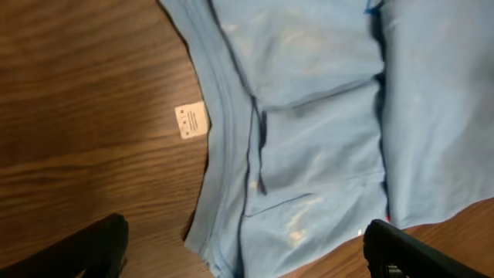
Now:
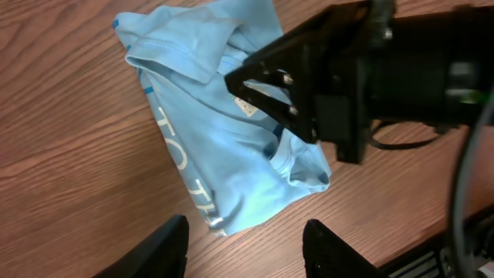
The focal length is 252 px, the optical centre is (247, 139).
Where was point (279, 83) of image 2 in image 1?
out of view
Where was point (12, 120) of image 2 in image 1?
[114, 87]
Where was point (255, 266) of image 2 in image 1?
out of view
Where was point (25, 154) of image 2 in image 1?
[115, 138]
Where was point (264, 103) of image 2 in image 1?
moved
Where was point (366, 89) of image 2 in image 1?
out of view
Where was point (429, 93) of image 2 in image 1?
moved
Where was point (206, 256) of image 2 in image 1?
out of view
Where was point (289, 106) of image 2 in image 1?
out of view
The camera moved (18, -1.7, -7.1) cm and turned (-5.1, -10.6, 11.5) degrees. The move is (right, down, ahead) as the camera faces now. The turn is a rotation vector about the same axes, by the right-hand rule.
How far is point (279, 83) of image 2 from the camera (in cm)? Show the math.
Match in image 1: out of view, so can't triangulate
Depth ≈ 16.3 cm
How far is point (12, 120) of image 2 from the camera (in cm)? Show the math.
Match in image 1: (114, 87)
Lens distortion: small
With the camera's turn undone = (114, 87) rotated by (5.1, 10.6, -11.5) degrees = (158, 90)
Disparity in x = 158 - 12 = 146 px
Pixels from centre = 158 - 247 = -89 px
Depth = (focal length × move right - pixels from centre × move ahead) / disparity = (252 × 18 - (-89) × (-7.1)) / 146 = (4536 - 631.9) / 146 = 3904.1 / 146 = 26.7 cm
